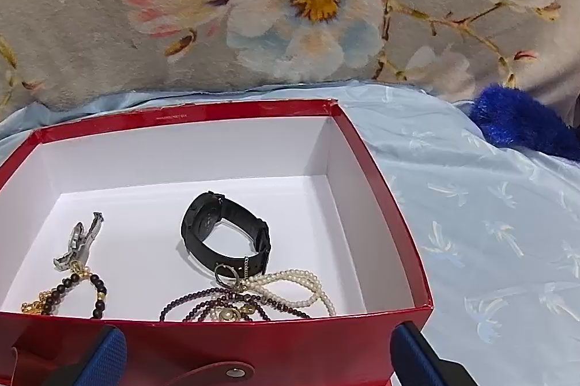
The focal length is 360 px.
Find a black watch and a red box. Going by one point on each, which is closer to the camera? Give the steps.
Black watch: at (211, 206), depth: about 29.8 cm
Red box: at (294, 162), depth: about 37.2 cm
Depths: 29.8 < 37.2
Closer: black watch
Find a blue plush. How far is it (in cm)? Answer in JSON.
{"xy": [509, 117], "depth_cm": 39.3}
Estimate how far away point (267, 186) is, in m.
0.373
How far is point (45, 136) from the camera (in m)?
0.332
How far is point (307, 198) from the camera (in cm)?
35.8
